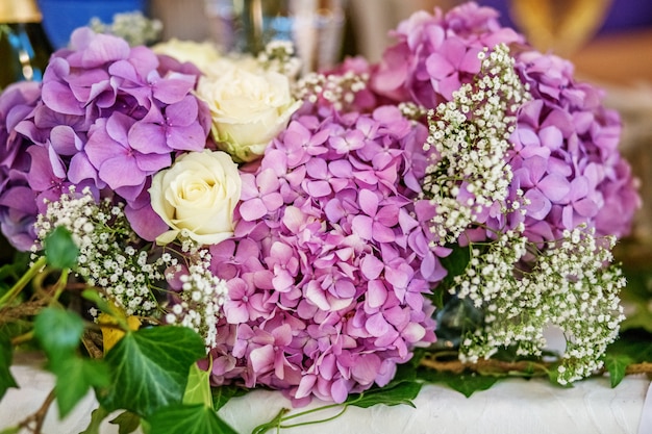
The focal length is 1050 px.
Prompt: how wide the green foliage at (150, 368) is? Give it in millimetres. Roughly is fine. Answer in a sentence.
Response: The true width of the green foliage at (150, 368) is 62 millimeters.

Prompt: width check, the pink hydrangea at (329, 258) vs 100 millimeters: is it wider
Response: Yes.

Prompt: what's the real distance the pink hydrangea at (329, 258) to the green foliage at (150, 368)
Give it in millimetres. Roughly is fine. Answer in a sentence.
Response: Measured in 3D, the distance from the pink hydrangea at (329, 258) to the green foliage at (150, 368) is 124 millimeters.

